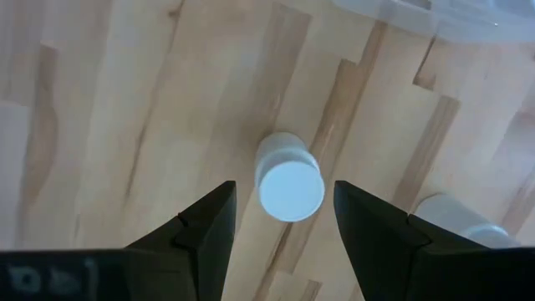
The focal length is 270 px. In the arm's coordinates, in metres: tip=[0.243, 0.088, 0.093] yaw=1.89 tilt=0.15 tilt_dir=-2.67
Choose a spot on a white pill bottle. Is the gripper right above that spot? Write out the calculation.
White pill bottle: at (289, 186)
Going straight down, the gripper lands at: (287, 171)
Offset right in the picture ≈ 0.001 m
Offset up in the picture ≈ -0.008 m
Picture right, in the arm's axes = (cos(yaw), sin(yaw)) = (cos(1.89), sin(1.89)) = (-0.314, 0.949)
Picture up, in the arm's axes = (-sin(yaw), cos(yaw)) = (-0.949, -0.314)
Move = offset right × picture right + offset up × picture up = 0.001 × (-0.314, 0.949) + (-0.008) × (-0.949, -0.314) = (0.007, 0.003) m
Target = tip + move = (0.243, 0.088) + (0.007, 0.003) = (0.250, 0.091) m
Distance to move = √(0.007² + 0.003²) = 0.008 m
Lined up (within 0.02 m)? 0.008 < 0.02, so yes
